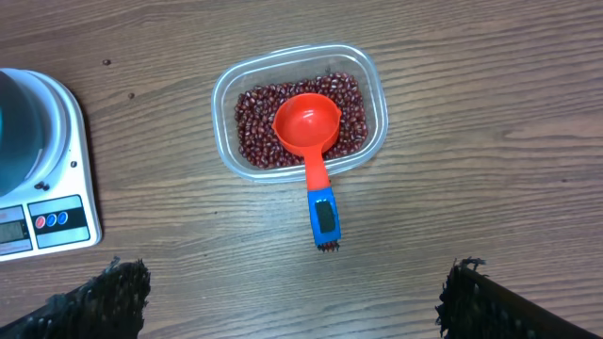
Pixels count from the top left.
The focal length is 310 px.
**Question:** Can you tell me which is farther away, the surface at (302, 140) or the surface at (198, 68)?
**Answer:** the surface at (198, 68)

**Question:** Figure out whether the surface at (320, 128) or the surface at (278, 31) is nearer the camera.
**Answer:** the surface at (320, 128)

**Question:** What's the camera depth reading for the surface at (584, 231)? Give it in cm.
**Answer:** 31.8 cm

